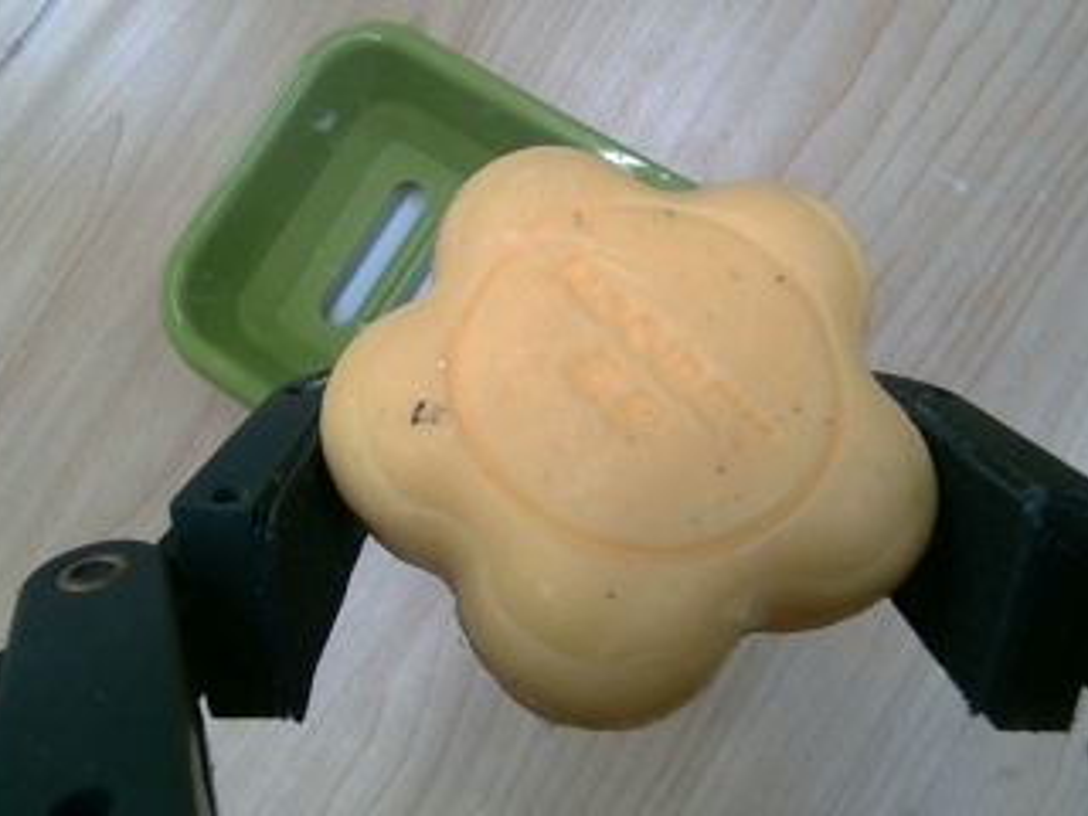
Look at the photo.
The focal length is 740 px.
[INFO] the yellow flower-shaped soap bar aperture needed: 5.0 centimeters
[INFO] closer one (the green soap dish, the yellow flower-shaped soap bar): the yellow flower-shaped soap bar
